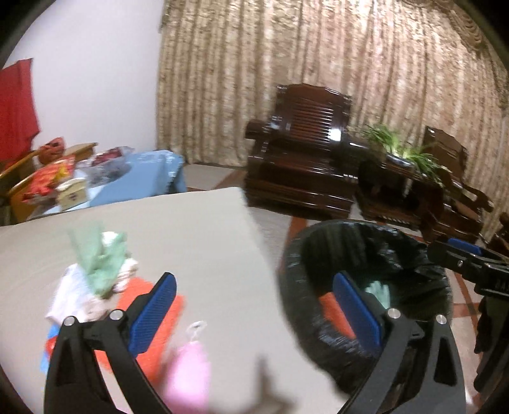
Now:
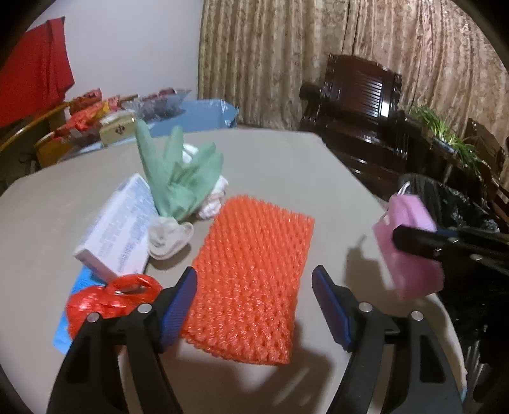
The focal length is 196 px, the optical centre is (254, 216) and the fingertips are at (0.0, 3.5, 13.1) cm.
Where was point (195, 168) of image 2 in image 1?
[108, 257]
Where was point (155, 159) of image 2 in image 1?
[82, 252]
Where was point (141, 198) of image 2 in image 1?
[79, 281]
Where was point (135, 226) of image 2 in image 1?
[77, 300]
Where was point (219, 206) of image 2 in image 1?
[127, 283]
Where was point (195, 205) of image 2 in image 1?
[108, 286]
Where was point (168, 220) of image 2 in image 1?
[93, 297]
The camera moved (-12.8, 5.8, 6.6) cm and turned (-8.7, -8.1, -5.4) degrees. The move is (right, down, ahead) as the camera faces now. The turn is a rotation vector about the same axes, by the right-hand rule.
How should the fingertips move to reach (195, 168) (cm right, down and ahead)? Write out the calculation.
Match in image 1: (108, 257)
Lens distortion: too large to triangulate
Depth by eye: about 20.6 cm
Right of the camera: about -6.6 cm
Down from the camera: about -5.3 cm
Offset = (right, down, depth) - fingertips = (-6.6, -5.3, 20.6) - (0.0, 3.5, 13.1) = (-6.6, -8.8, 7.5) cm
Is that point where the fingertips would close? no
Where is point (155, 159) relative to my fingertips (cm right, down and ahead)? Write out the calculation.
Match in image 1: (82, 252)
Lens distortion: too large to triangulate
Depth by eye: about 17.7 cm
Right of the camera: about -10.3 cm
Down from the camera: about -6.0 cm
Offset = (right, down, depth) - fingertips = (-10.3, -6.0, 17.7) - (0.0, 3.5, 13.1) = (-10.3, -9.5, 4.6) cm
Is that point where the fingertips would close? no
